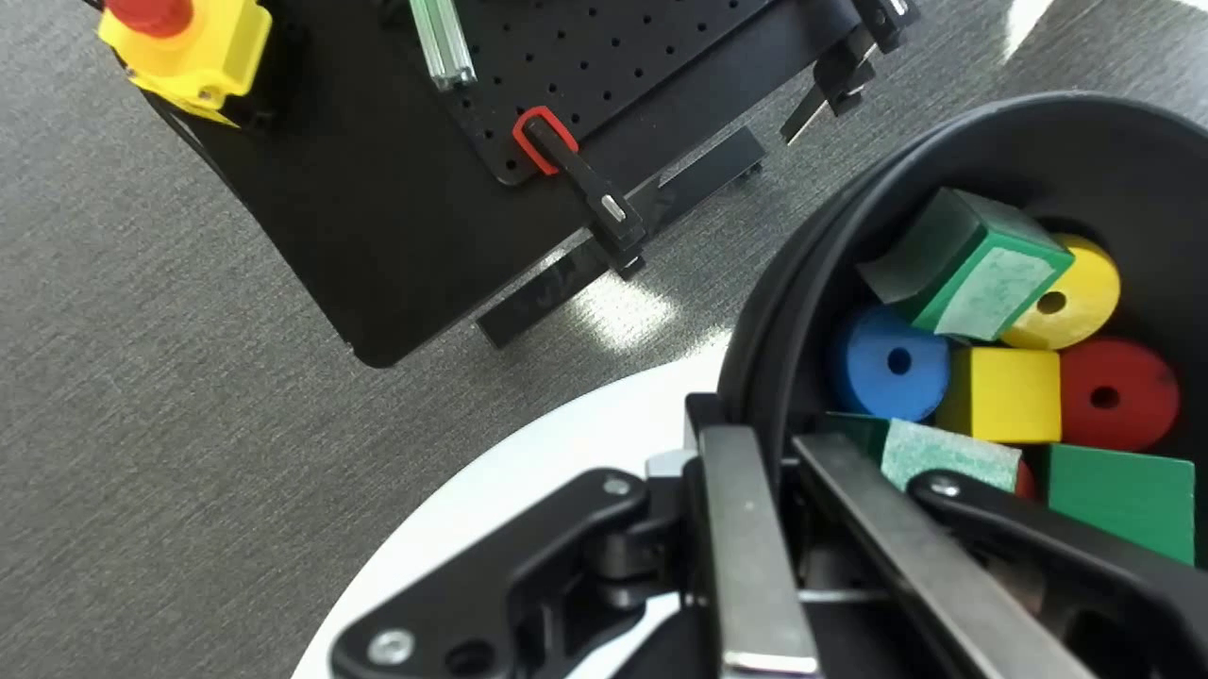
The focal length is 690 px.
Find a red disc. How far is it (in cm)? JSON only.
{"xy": [1117, 380], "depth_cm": 18.4}
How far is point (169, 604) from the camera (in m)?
1.31
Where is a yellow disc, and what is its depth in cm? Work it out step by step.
Pixel: (1071, 309)
Edges: (1044, 348), (1098, 246)
Span in pixels = √((1098 - 1044)² + (348 - 246)²) = 115 px
Real span ≈ 2.9 cm
Distance = focal length · real span / span in pixels = 690 · 2.9 / 115 = 17.4 cm
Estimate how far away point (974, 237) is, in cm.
16.6
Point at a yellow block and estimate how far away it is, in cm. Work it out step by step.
Pixel: (1000, 406)
Edges: (947, 391), (1060, 398)
Span in pixels = √((1060 - 947)² + (398 - 391)²) = 113 px
Real span ≈ 2.8 cm
Distance = focal length · real span / span in pixels = 690 · 2.8 / 113 = 17.1 cm
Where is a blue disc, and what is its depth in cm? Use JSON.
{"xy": [887, 355], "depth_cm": 18.3}
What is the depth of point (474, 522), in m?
0.57
